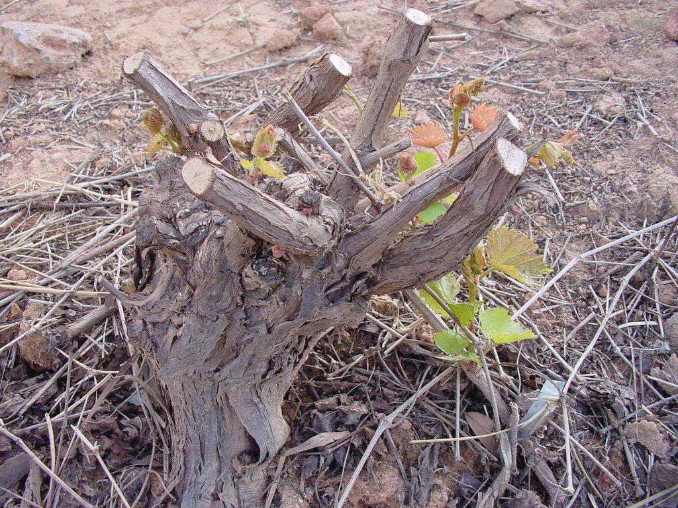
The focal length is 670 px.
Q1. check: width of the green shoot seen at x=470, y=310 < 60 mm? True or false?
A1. false

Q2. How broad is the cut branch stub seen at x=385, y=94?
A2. about 22 mm

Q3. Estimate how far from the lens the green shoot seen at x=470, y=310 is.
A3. about 520 mm

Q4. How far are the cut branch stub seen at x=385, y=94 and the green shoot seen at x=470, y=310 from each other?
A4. about 177 mm

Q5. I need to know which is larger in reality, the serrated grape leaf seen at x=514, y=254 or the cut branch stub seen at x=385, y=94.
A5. the cut branch stub

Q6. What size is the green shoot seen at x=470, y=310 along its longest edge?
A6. about 116 mm

